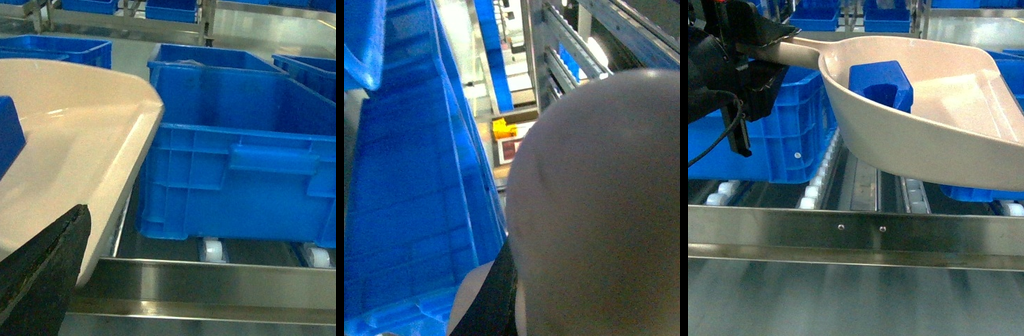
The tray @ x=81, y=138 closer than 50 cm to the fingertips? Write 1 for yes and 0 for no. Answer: 1
